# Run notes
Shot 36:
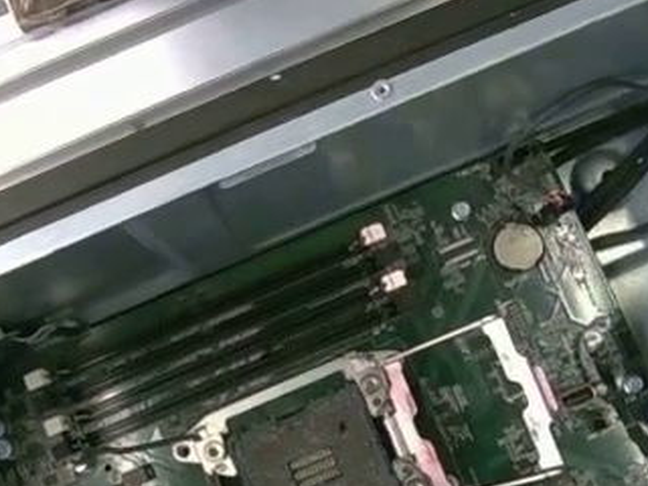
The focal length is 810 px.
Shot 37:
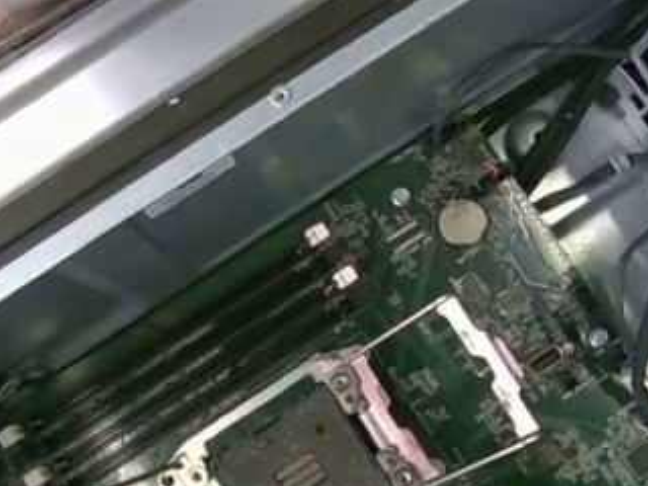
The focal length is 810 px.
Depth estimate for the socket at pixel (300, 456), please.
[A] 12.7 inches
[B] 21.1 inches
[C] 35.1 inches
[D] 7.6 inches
A
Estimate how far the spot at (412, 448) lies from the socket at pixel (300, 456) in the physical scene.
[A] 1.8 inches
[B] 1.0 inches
A
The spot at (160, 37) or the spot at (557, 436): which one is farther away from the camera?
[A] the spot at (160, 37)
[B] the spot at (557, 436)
A
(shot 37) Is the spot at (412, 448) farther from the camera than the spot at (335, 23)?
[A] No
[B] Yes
B
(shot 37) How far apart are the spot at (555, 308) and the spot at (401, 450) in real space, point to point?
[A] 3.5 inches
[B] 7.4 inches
A
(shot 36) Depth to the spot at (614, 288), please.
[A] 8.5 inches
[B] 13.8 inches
B
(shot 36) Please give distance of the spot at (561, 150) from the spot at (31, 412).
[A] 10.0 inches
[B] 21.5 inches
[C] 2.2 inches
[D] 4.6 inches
A
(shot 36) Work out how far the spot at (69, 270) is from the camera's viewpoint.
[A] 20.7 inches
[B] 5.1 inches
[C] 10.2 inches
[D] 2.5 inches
C
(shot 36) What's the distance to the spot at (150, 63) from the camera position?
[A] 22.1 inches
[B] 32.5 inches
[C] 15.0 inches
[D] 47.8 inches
C
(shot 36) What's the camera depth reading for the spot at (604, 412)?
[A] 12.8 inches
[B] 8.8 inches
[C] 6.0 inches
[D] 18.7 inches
A
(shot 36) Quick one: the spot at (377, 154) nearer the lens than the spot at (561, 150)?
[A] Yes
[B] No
A
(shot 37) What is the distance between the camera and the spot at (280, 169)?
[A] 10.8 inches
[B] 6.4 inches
A
